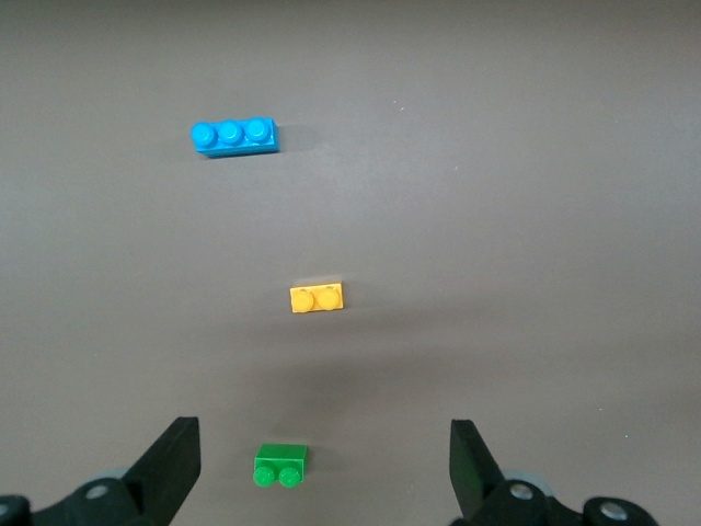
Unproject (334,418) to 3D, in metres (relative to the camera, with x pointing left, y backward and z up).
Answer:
(0.026, -0.571, -0.203)

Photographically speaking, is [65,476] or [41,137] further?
[65,476]

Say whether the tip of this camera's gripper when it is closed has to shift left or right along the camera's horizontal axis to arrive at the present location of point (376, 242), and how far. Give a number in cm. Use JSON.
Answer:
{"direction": "right", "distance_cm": 3.9}

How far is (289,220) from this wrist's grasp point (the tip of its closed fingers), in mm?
406

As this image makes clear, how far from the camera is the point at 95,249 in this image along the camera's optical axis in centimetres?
54.6

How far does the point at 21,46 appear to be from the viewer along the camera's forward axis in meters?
0.52

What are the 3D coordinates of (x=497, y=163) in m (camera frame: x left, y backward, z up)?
(-0.183, -0.538, 0.132)

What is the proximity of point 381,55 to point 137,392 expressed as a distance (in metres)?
0.54

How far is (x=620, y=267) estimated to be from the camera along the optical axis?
552mm

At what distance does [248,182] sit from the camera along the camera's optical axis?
539 mm

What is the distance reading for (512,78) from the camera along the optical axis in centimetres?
52.7

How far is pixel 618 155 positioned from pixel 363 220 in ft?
1.10

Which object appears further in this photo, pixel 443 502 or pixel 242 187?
pixel 443 502

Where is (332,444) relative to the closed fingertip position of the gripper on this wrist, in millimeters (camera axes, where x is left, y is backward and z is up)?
(19, -411, -178)

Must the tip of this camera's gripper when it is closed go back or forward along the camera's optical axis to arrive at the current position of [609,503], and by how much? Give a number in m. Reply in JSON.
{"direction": "back", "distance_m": 0.066}

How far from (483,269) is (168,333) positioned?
423 mm

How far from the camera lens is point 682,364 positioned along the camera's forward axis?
56.6 centimetres

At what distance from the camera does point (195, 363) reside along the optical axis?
563 mm

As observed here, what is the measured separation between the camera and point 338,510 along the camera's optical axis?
0.59m

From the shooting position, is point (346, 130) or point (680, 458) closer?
point (346, 130)

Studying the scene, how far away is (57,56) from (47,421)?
0.47 meters

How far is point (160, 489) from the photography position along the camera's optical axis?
12.0 cm

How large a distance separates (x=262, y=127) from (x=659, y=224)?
51.7 cm

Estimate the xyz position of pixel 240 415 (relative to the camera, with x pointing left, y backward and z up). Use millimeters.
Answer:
(153, -570, -200)

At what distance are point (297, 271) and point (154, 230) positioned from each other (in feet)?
0.62
